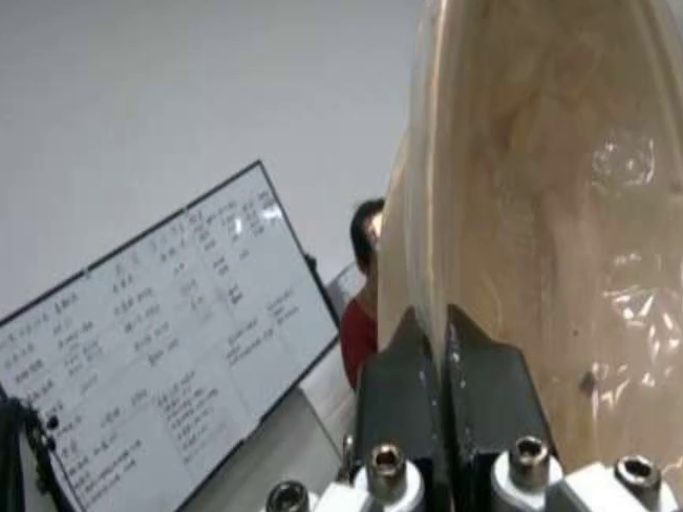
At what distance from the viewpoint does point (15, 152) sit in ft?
6.921

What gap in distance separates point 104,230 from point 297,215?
2.876 ft

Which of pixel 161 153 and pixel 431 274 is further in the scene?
pixel 161 153

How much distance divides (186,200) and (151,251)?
233mm

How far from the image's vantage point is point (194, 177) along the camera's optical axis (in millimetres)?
2428

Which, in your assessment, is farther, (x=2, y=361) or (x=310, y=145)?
(x=310, y=145)

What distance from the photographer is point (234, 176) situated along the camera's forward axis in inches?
99.38

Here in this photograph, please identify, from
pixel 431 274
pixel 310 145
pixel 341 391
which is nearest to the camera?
pixel 431 274

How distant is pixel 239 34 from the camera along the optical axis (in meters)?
2.656

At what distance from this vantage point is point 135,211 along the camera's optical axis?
228.2cm

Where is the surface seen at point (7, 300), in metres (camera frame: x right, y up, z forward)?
(-1.240, -0.130, 2.004)

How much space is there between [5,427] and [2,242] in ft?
4.009

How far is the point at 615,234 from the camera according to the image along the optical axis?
208 mm

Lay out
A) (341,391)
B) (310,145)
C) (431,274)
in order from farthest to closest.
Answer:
(310,145), (341,391), (431,274)

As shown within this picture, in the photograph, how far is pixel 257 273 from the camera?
2.497 m

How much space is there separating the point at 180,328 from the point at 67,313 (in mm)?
428

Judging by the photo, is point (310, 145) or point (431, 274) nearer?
point (431, 274)

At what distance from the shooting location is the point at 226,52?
2.606 metres

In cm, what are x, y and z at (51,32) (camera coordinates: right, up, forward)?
(-118.7, 68.9, 225.4)

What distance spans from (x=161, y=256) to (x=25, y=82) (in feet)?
2.342

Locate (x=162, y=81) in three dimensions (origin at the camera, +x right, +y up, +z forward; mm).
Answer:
(-806, 590, 2433)

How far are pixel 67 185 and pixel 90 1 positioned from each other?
63.5 centimetres

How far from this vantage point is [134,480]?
2.088 meters
